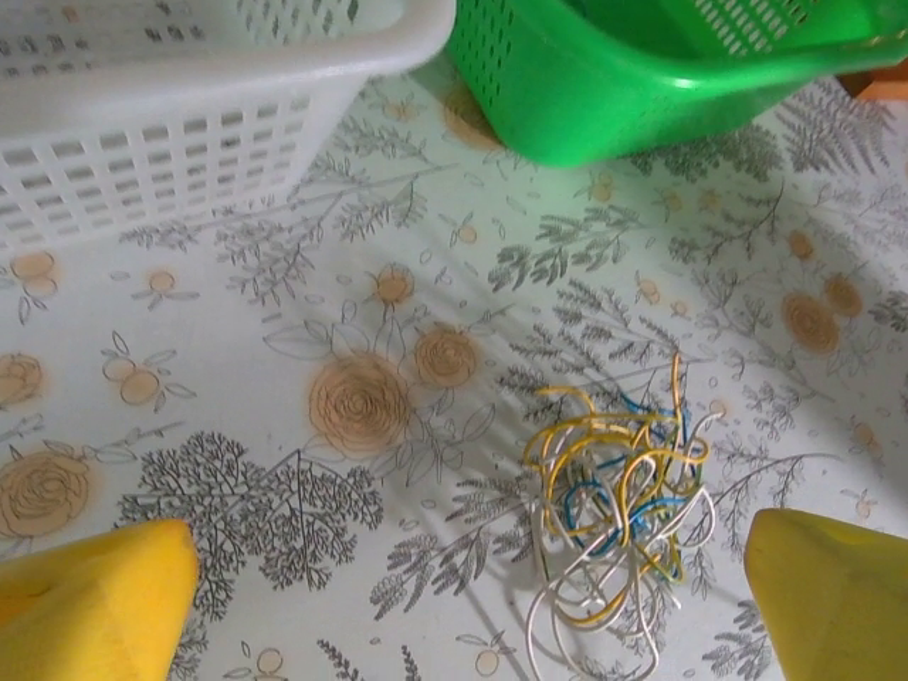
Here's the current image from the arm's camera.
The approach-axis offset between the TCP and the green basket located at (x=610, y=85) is 17.1 cm.
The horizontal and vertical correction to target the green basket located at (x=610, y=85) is 5.8 cm to the right and 6.8 cm up.
